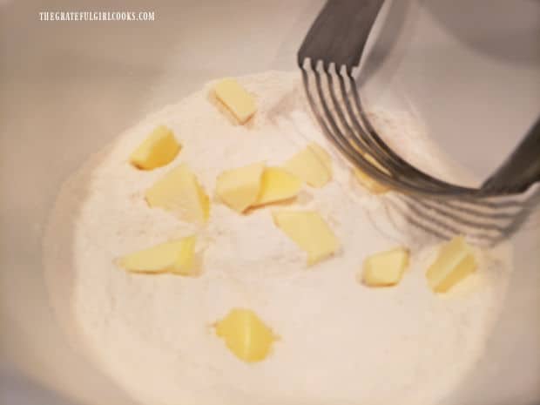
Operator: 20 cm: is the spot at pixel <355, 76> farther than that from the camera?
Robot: Yes
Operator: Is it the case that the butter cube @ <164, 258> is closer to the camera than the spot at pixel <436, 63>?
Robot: Yes
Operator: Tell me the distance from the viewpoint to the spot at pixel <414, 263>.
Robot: I'd estimate 30.6 cm.
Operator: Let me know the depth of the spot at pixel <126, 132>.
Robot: Somewhere near 33.7 cm.
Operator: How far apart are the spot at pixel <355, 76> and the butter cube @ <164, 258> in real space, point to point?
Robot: Around 11.5 cm, point to point.
